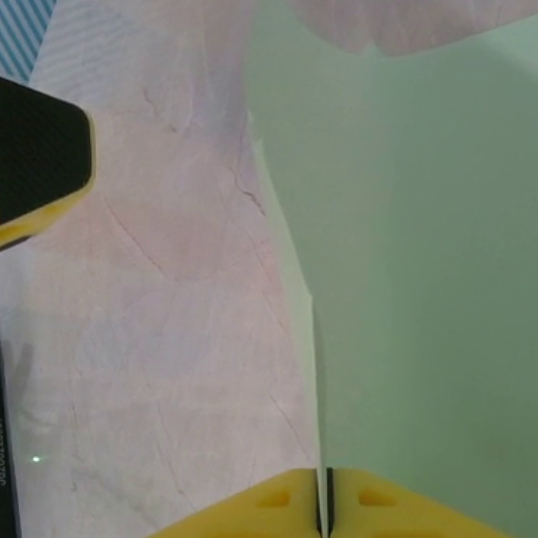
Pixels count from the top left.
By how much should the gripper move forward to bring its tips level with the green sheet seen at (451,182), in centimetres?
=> Something like 5.0cm.
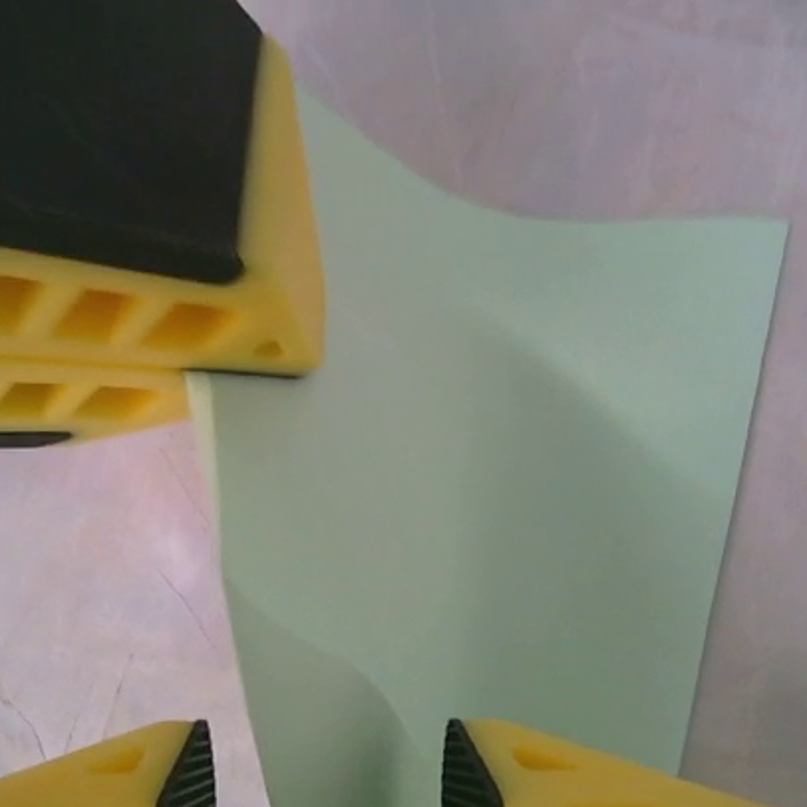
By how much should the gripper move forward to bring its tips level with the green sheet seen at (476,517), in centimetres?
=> Something like 4.9cm.
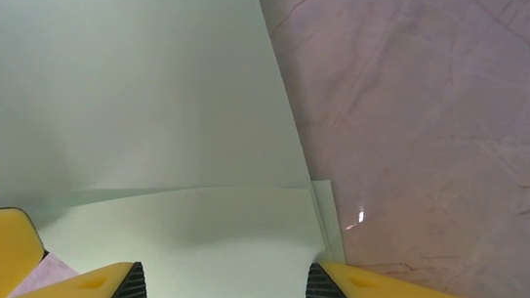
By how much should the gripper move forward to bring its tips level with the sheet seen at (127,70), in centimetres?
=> Something like 2.9cm.
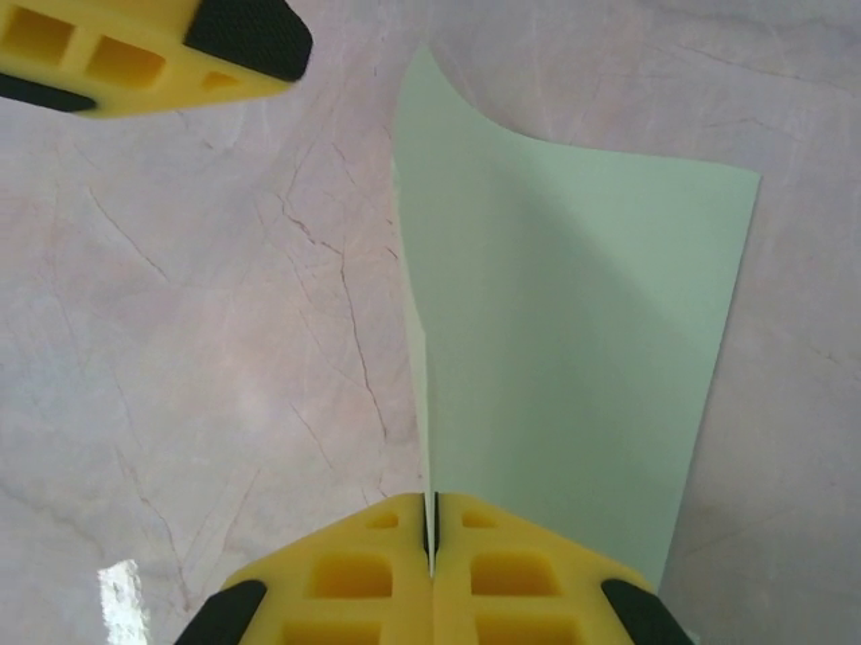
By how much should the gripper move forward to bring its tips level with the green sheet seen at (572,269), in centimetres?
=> Something like 5.3cm.
